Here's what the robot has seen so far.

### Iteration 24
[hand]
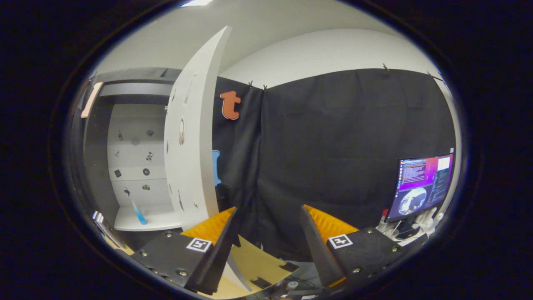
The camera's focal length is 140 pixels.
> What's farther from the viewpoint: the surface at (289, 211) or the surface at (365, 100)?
the surface at (289, 211)
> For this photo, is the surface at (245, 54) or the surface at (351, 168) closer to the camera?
the surface at (351, 168)
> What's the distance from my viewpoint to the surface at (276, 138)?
813mm

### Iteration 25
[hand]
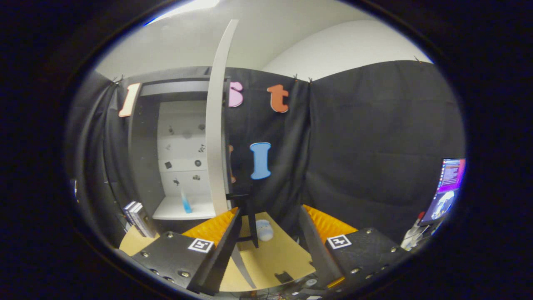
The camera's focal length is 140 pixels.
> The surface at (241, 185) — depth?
764mm
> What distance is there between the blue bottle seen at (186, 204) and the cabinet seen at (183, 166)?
277mm
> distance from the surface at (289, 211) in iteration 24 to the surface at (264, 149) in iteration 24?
470mm
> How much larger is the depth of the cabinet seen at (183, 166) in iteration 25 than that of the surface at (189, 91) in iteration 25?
174mm

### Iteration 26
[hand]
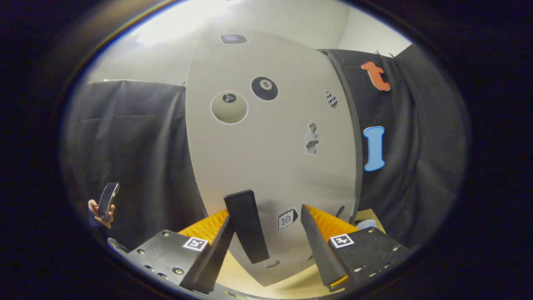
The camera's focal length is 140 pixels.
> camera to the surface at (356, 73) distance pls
421mm
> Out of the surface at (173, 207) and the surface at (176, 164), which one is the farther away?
the surface at (176, 164)

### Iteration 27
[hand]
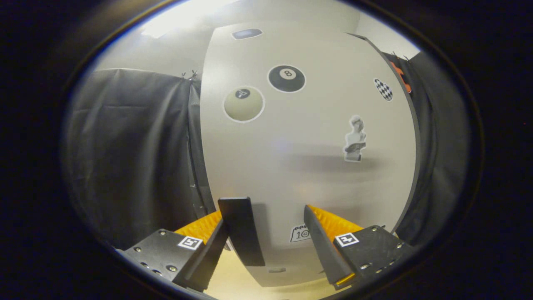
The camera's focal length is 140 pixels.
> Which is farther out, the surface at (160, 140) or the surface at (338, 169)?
the surface at (160, 140)

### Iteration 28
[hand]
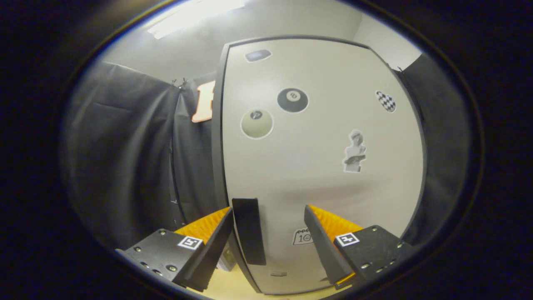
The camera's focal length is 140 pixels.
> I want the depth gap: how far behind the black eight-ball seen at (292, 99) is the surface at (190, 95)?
391mm
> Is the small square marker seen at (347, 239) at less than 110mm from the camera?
yes
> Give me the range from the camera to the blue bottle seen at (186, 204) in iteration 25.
459mm
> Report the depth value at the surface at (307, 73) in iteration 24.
705mm
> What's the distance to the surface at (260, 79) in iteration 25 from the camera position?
701mm
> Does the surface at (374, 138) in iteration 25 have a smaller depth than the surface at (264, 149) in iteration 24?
yes
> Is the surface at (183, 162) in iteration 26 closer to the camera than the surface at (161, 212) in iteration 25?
no
